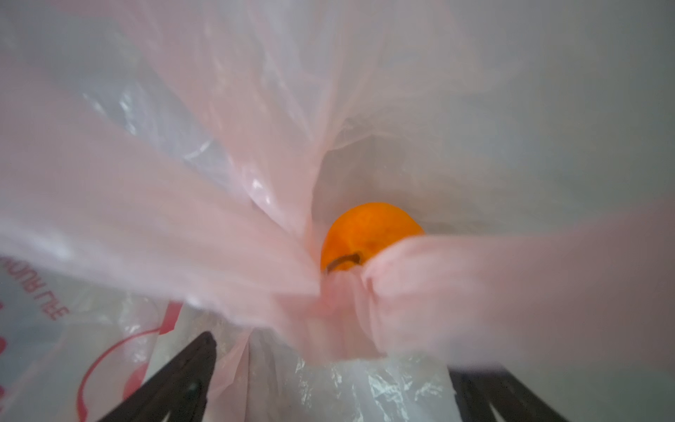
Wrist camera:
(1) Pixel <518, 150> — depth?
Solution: 151 mm
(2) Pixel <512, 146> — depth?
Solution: 153 mm
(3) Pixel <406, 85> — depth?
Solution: 177 mm
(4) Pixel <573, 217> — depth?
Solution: 139 mm
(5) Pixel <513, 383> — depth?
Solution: 66 mm
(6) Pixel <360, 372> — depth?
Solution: 164 mm
